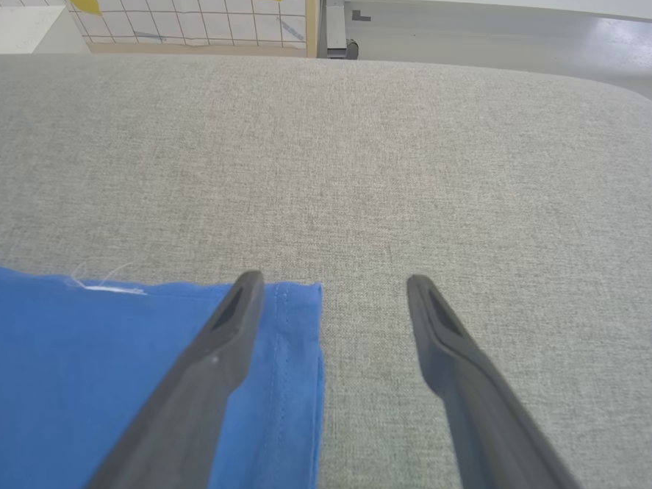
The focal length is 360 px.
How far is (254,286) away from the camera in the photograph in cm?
9.7

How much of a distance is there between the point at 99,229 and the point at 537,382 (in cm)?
21.0

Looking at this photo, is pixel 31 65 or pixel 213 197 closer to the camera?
pixel 213 197

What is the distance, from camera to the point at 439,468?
13.2cm

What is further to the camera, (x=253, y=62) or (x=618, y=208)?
(x=253, y=62)

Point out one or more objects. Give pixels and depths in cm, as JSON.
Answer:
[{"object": "gridded panel", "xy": [182, 12], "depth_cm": 67.9}, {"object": "blue hem", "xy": [285, 368], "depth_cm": 14.1}]

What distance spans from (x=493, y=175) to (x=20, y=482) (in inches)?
10.00

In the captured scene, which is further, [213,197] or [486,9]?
[486,9]

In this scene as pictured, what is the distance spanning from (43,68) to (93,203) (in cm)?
15.0

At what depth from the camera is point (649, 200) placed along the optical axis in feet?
0.680

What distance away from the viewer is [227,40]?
728mm

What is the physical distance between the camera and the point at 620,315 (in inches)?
6.57

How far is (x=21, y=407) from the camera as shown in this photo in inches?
5.18

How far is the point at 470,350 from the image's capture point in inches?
3.05

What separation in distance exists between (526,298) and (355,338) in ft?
0.272

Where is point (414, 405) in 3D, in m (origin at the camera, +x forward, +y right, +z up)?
(0.141, 0.035, -0.063)

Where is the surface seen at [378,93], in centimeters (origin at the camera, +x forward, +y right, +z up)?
(24.6, 3.6, 10.2)

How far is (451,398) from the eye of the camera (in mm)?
75
